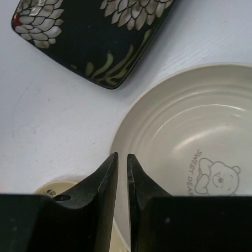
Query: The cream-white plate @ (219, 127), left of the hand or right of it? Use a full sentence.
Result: Compared with the jaws, the cream-white plate @ (219, 127) is off to the right.
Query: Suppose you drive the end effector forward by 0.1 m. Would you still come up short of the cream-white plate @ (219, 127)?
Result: nope
